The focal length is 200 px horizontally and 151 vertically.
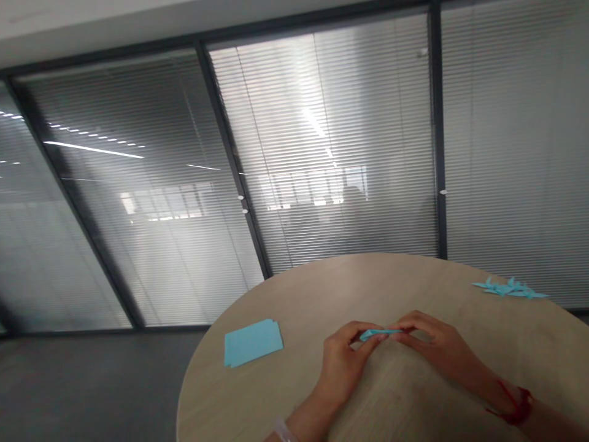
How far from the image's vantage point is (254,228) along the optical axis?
1.266 m

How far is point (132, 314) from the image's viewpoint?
1.888 metres

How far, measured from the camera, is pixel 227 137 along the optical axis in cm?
115.7

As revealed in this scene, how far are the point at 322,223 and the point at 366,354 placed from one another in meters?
1.757

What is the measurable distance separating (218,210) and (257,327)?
429.0 cm

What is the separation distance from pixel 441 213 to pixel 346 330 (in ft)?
3.386

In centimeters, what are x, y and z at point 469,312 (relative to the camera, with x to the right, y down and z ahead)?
(41.2, 29.1, 39.3)

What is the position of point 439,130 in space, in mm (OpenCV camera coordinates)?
(730, -614, 878)

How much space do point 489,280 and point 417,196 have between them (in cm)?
70.0

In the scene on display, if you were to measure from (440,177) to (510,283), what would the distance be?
2.485 ft

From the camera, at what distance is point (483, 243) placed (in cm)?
89.8

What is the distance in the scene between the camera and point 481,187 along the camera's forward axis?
2.892 feet

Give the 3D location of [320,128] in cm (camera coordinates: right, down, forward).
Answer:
(42.8, -198.7, 318.7)

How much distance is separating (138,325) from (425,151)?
281.1cm

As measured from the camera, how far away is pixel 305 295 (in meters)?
0.611

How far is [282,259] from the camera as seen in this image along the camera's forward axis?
1376 millimetres

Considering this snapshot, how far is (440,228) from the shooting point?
99.0 centimetres

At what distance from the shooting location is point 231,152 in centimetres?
118.2
